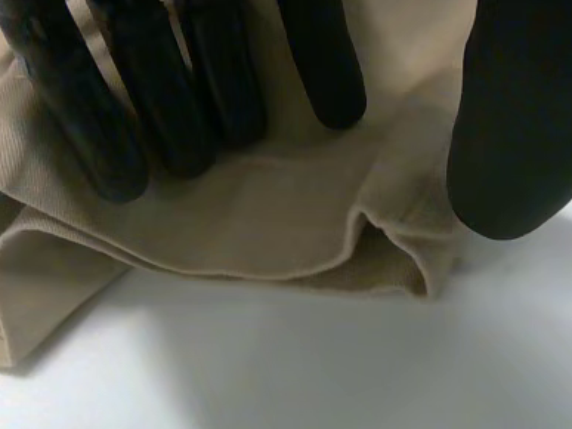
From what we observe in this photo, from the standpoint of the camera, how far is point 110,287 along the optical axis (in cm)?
17.2

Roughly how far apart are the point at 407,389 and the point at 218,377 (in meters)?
0.046

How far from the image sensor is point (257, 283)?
0.513 ft

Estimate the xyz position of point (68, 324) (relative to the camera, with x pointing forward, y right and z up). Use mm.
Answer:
(167, -62, -32)

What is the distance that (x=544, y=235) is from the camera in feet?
0.485

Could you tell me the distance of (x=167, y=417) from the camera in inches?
5.54

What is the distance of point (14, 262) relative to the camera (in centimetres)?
15.2

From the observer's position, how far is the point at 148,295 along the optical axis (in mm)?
167

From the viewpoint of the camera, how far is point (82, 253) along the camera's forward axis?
16.4 cm

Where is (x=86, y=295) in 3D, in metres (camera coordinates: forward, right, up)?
(0.166, -0.057, -0.023)

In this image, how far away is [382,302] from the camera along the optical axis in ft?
0.481

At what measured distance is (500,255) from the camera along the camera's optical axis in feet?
0.482

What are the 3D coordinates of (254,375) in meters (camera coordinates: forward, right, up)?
(0.143, -0.008, -0.040)

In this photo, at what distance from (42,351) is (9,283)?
23 mm
